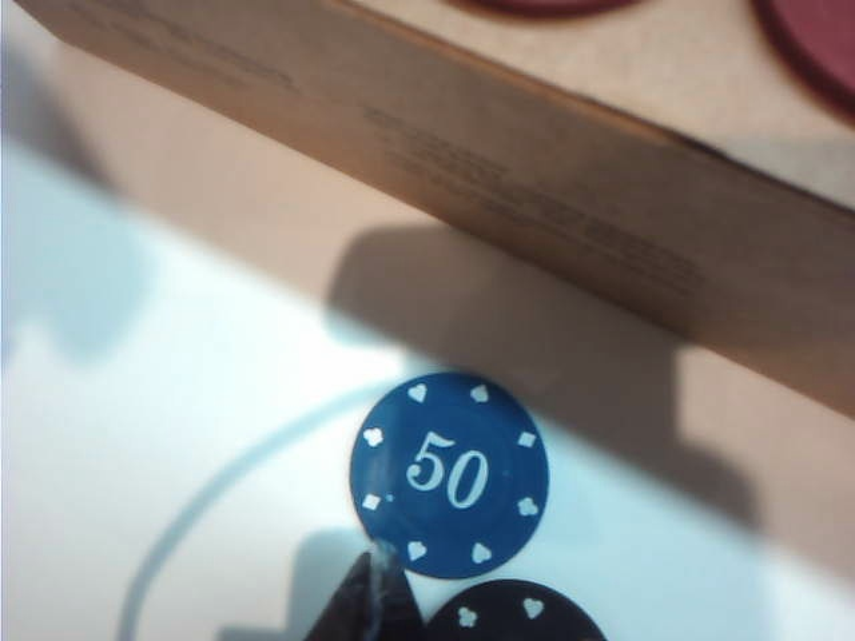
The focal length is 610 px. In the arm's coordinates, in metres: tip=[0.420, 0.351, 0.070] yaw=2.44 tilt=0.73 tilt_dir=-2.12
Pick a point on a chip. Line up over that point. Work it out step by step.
Chip: at (449, 470)
Spot straight below the gripper: (406, 530)
Offset right in the picture: about 0.008 m
Offset up in the picture: about 0.012 m
Picture right, in the arm's axes = (cos(yaw), sin(yaw)) = (cos(2.44), sin(2.44)) = (-0.764, 0.645)
Picture up, in the arm's axes = (-sin(yaw), cos(yaw)) = (-0.645, -0.764)
Move = offset right * picture right + offset up * picture up = 0.008 * (-0.764, 0.645) + 0.012 * (-0.645, -0.764) = (-0.014, -0.004) m
Target = tip + move = (0.420, 0.351) + (-0.014, -0.004) = (0.406, 0.347) m
Distance to move = sqrt((-0.014)^2 + (-0.004)^2) = 0.015 m
Lined up before moving (within 0.02 m)? 0.015 < 0.02, so yes
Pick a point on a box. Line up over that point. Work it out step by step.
Box: at (728, 254)
Spot straight below the gripper: (406, 530)
Offset right in the picture: about 0.048 m
Offset up in the picture: about 0.043 m
Picture right, in the arm's axes = (cos(yaw), sin(yaw)) = (cos(2.44), sin(2.44)) = (-0.764, 0.645)
Picture up, in the arm's axes = (-sin(yaw), cos(yaw)) = (-0.645, -0.764)
Move = offset right * picture right + offset up * picture up = 0.048 * (-0.764, 0.645) + 0.043 * (-0.645, -0.764) = (-0.064, -0.002) m
Target = tip + move = (0.420, 0.351) + (-0.064, -0.002) = (0.356, 0.349) m
Distance to move = sqrt((-0.064)^2 + (-0.002)^2) = 0.064 m
Lined up before moving (within 0.02 m)? 0.064 >= 0.02, so no
